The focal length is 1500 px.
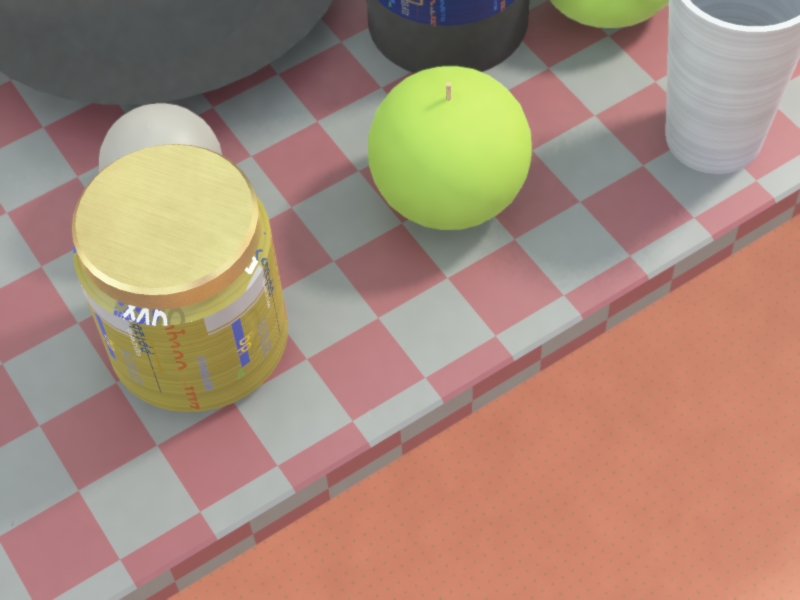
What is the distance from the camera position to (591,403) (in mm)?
1439

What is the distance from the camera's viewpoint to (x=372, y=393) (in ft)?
2.267

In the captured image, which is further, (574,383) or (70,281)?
(574,383)

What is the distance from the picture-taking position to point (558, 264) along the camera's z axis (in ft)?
2.383

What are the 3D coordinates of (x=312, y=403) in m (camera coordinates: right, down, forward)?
(-0.040, 0.048, 0.689)

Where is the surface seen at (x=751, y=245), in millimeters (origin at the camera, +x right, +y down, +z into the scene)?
(360, -56, 1532)

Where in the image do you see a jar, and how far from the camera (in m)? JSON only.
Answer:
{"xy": [181, 277], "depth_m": 0.608}

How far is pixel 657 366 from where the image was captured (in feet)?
4.785

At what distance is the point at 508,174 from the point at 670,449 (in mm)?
767

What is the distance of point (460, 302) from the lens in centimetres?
71.6

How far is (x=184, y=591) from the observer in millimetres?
1349

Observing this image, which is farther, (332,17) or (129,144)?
(332,17)

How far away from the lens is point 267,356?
2.226 feet

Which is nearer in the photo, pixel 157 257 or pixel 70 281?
pixel 157 257

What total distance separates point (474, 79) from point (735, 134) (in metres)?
0.131

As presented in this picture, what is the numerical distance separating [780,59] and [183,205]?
275 mm

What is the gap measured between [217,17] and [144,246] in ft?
0.790

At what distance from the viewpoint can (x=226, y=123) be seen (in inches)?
30.81
